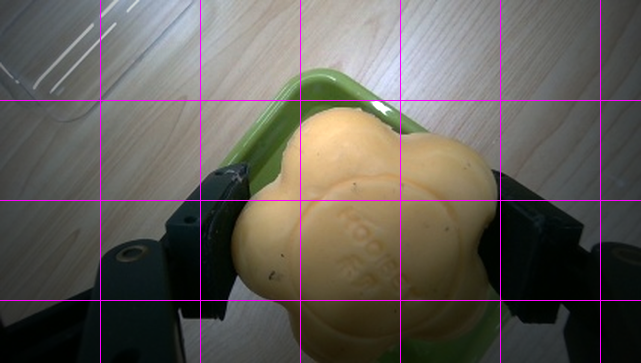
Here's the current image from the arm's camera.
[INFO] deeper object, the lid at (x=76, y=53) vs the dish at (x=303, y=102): lid
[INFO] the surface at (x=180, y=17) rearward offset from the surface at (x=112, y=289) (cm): 14
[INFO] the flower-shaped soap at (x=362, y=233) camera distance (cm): 6
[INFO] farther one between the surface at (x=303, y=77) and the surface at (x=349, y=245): surface at (x=303, y=77)
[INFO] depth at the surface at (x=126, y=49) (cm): 20
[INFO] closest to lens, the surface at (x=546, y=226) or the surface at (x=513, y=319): surface at (x=546, y=226)
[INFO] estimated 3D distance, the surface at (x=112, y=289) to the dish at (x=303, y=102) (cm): 11
